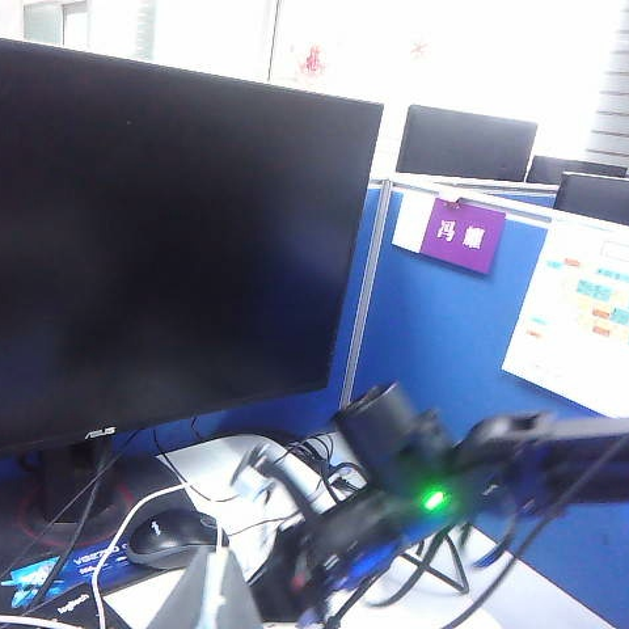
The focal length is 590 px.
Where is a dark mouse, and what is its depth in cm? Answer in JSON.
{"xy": [165, 543], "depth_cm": 61.9}
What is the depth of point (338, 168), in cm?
64.4
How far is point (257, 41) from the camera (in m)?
3.06
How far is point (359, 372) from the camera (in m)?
1.03
